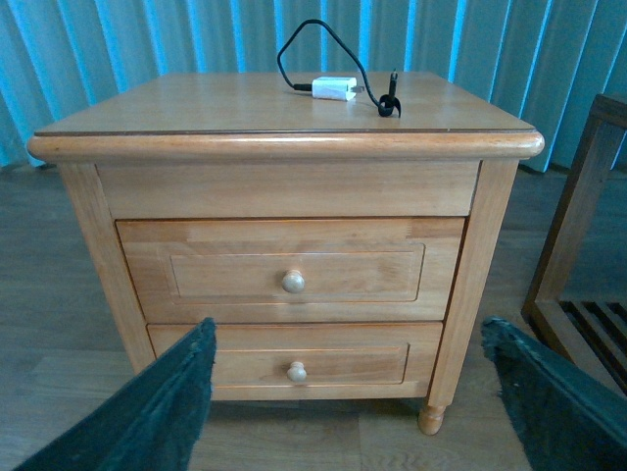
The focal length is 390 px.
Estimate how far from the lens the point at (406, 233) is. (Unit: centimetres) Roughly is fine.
Roughly 42 cm from the viewpoint.

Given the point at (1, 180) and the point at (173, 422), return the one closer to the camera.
The point at (173, 422) is closer to the camera.

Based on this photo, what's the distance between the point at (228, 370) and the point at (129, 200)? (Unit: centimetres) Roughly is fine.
Around 26 cm, point to point.

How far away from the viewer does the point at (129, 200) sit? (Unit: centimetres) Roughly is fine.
39 cm or so.

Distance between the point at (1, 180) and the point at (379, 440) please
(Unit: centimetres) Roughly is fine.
They're about 180 cm apart.

